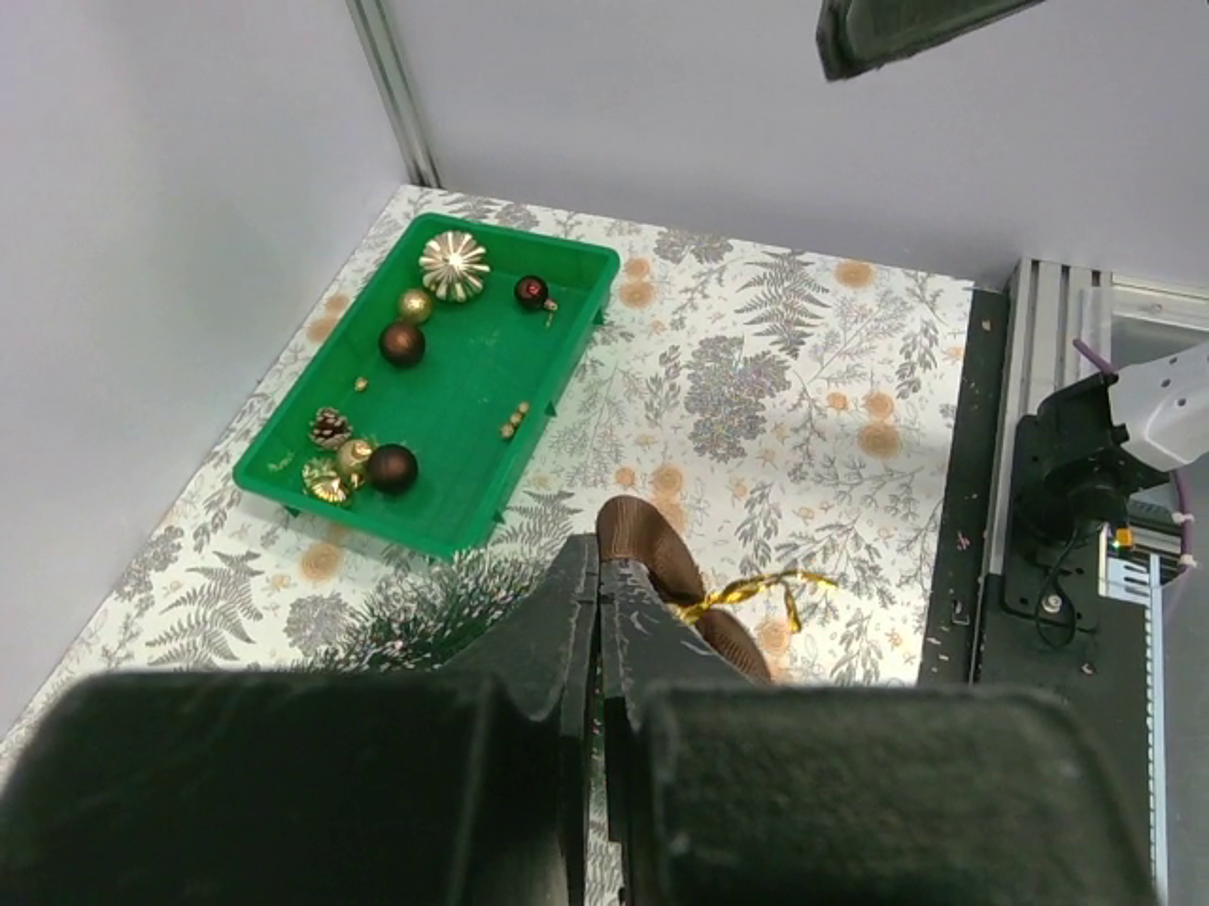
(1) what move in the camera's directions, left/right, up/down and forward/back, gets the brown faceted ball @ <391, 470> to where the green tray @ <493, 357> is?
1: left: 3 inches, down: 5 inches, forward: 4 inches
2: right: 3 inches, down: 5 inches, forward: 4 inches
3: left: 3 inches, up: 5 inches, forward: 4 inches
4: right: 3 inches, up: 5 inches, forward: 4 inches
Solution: 4: right: 3 inches, up: 5 inches, forward: 4 inches
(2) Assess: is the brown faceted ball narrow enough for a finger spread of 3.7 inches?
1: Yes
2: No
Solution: 1: Yes
